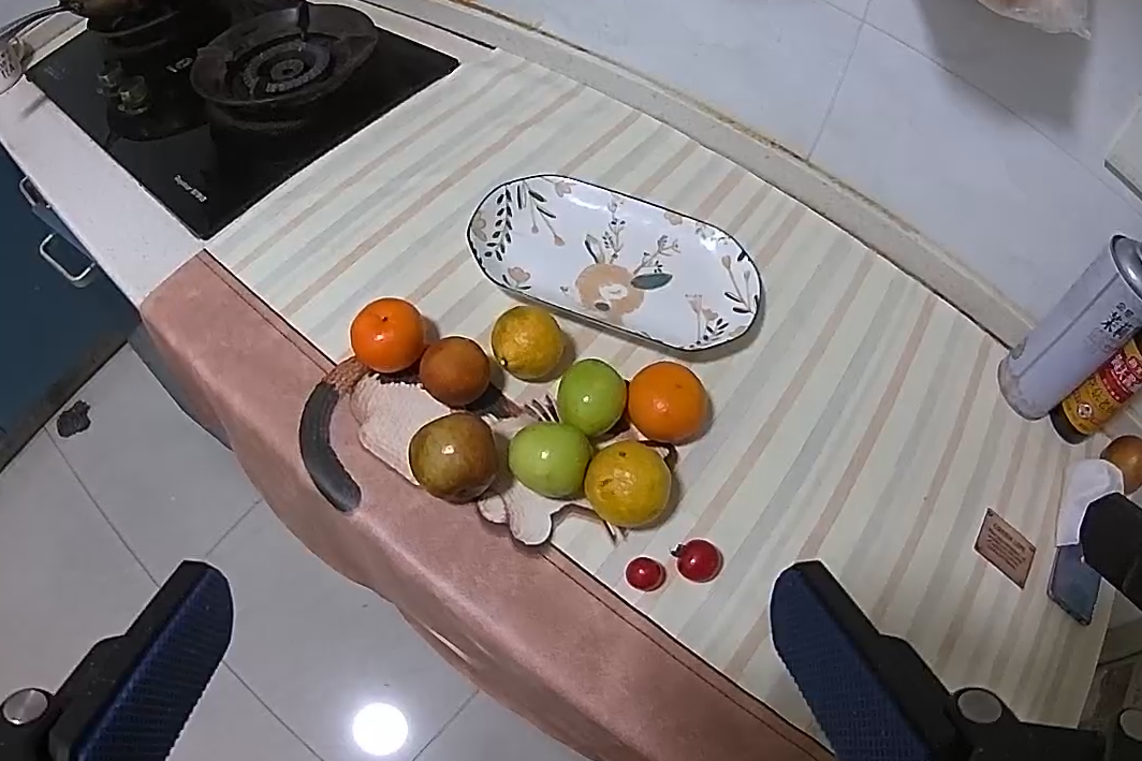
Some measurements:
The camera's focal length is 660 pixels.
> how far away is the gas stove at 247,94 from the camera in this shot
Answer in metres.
0.736
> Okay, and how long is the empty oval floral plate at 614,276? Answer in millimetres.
288
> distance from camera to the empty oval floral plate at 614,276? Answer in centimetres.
60.4
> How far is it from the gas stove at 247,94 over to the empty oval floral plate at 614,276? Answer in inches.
20.3
